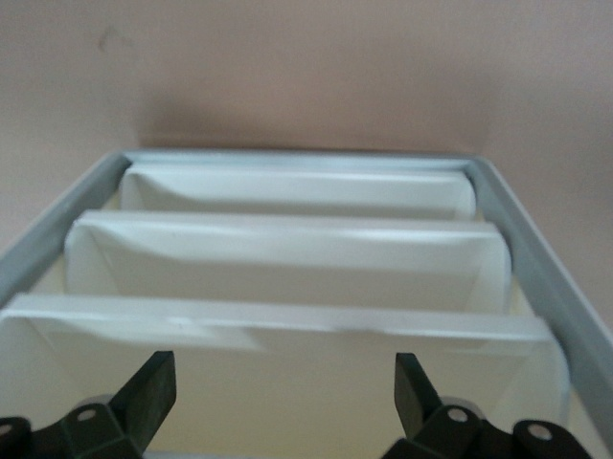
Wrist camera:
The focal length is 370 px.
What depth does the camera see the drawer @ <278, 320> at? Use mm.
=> 165 mm.
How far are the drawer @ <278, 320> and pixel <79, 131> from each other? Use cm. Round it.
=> 24 cm.
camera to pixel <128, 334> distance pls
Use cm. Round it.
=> 18 cm.
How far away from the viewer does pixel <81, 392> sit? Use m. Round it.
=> 0.22 m.
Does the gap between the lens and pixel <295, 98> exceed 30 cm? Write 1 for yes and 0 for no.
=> 0
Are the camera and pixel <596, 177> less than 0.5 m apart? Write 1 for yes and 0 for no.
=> 1
